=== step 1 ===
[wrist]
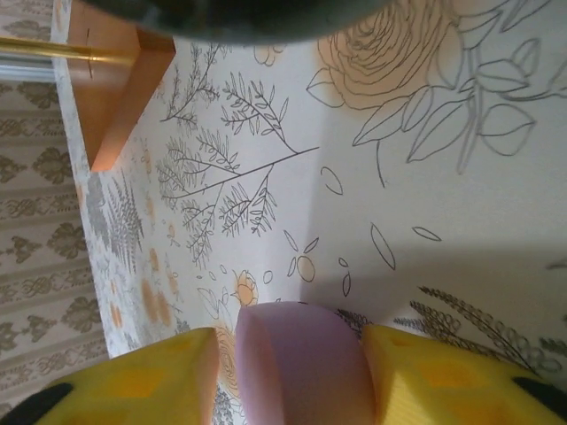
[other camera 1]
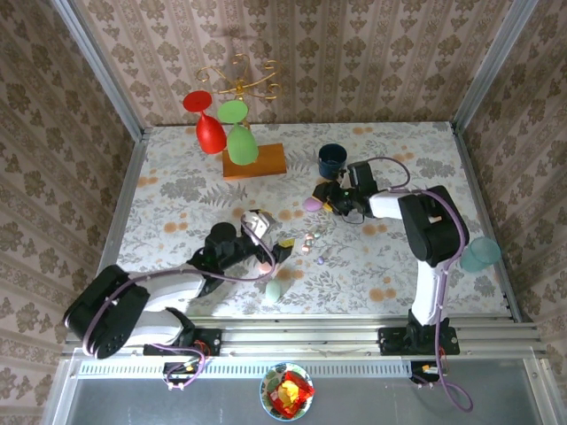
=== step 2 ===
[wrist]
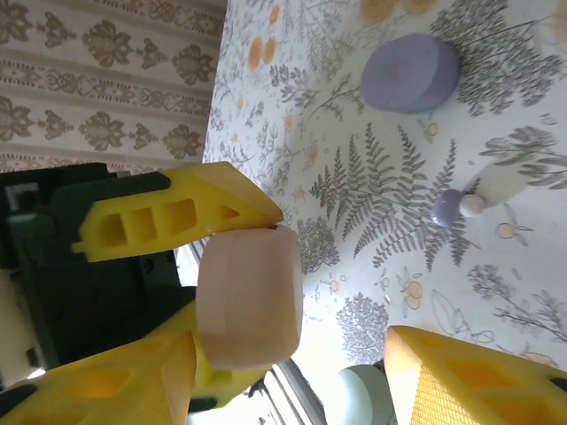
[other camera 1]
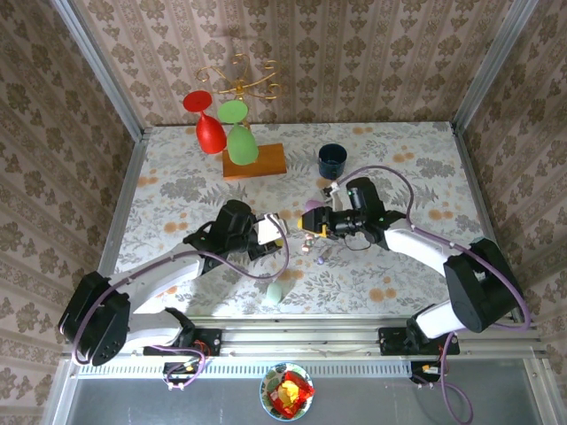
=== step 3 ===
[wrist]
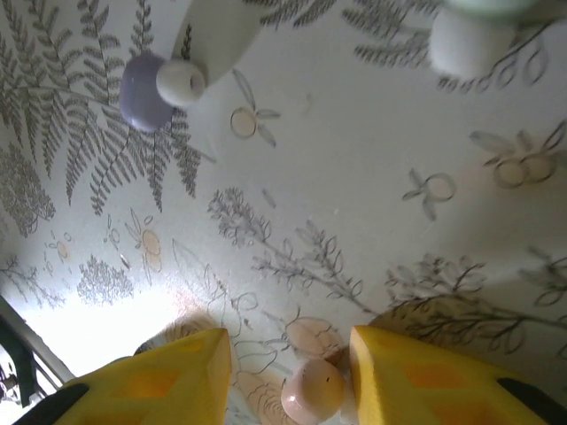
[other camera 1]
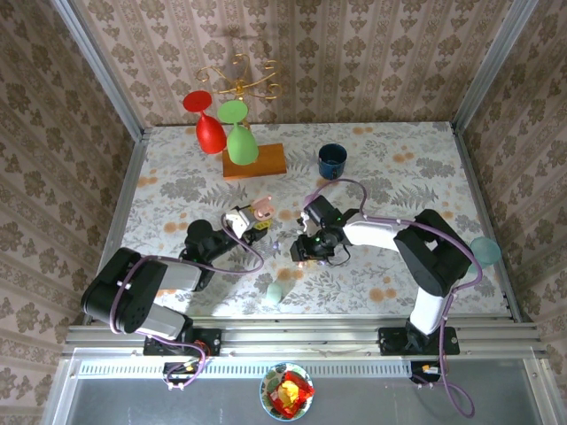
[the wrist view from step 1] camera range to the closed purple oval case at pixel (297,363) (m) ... 0.088
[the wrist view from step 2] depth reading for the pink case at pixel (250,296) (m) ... 0.090
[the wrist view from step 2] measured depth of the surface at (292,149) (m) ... 0.351
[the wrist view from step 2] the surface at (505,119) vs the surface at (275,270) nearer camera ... surface at (275,270)
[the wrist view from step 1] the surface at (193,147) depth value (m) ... 0.178
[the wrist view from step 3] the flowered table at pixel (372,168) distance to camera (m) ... 0.078
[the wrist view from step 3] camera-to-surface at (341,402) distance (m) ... 0.091
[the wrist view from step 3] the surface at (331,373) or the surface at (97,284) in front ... surface at (331,373)
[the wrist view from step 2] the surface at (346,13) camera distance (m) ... 0.283
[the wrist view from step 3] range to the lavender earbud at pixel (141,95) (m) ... 0.092
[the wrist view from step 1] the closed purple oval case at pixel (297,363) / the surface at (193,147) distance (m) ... 0.126
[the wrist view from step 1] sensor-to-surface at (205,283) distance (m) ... 0.193
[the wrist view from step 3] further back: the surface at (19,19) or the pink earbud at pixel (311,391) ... surface at (19,19)
